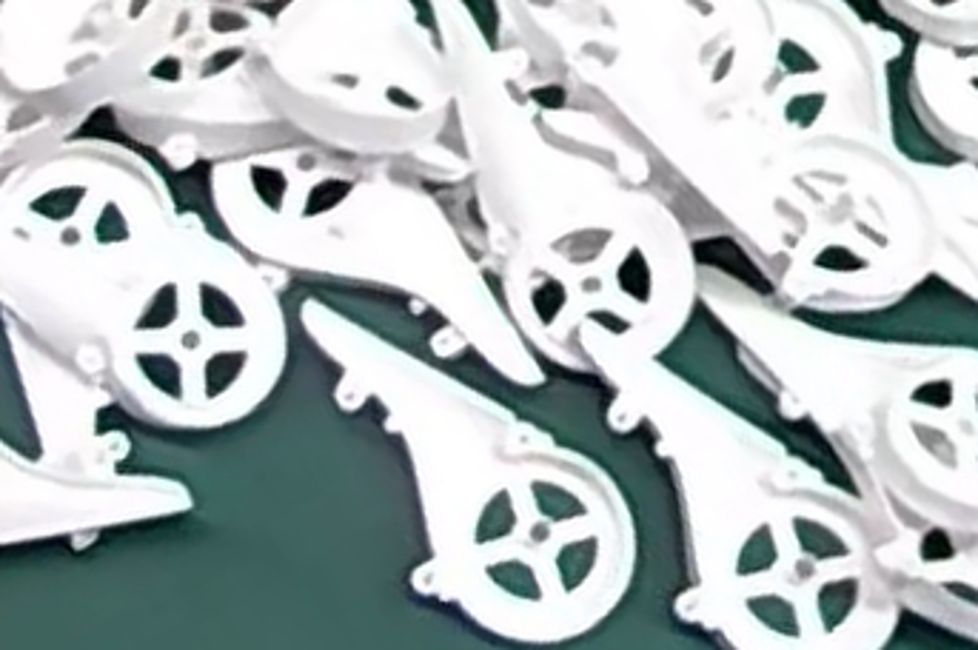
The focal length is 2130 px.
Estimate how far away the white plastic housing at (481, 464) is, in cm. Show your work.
Edges: (305, 332), (634, 521)
Real size ≈ 8.7 cm
Size in the image = sqrt((634 - 305)^2 + (521 - 332)^2) = 379 px
Distance = focal length * real size / size in the image = 2130 * 8.7 / 379 = 48.9 cm
